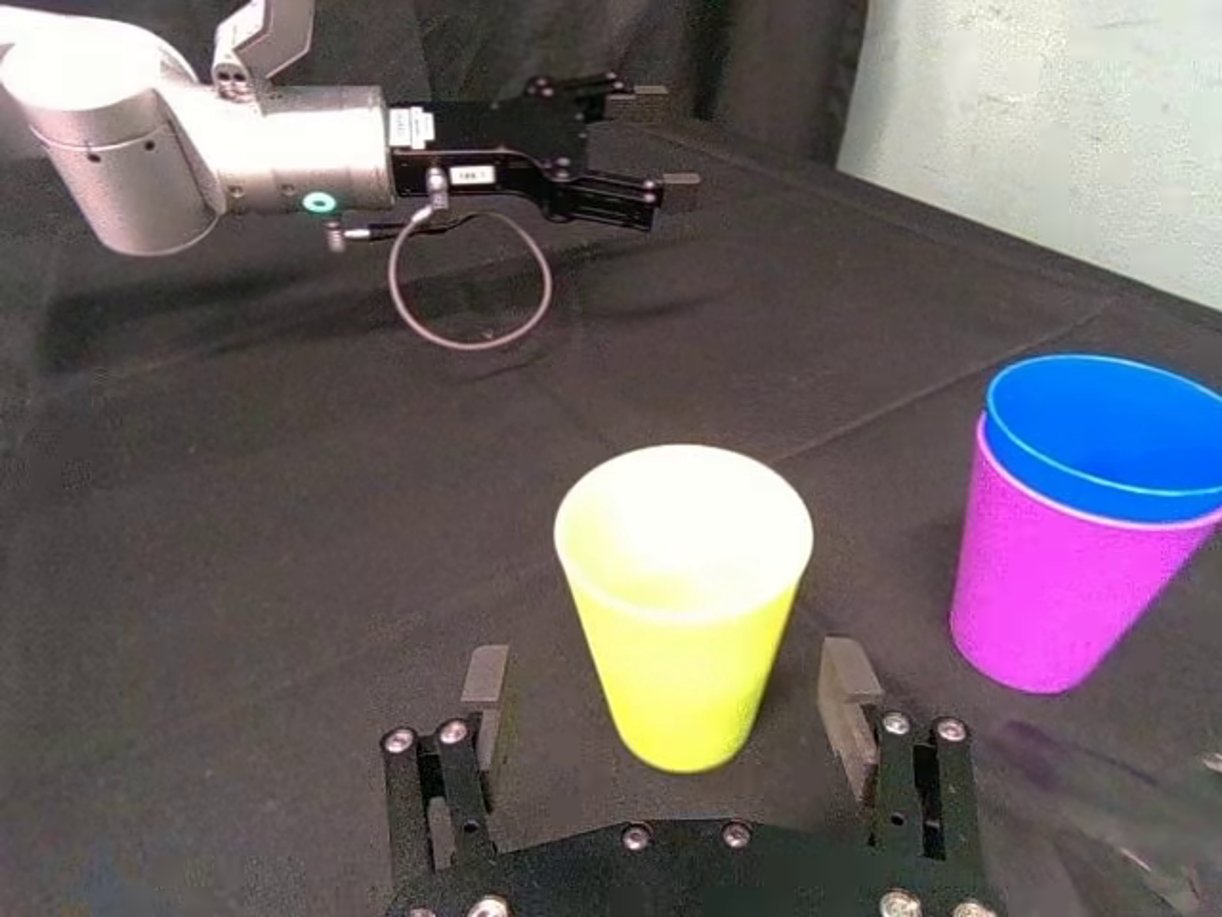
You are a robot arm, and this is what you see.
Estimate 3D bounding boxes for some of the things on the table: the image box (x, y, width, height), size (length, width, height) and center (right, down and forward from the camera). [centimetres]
yellow cup: [554, 445, 259, 327], [6.1, 6.0, 8.4], [2.0, 4.9, 21.1] cm

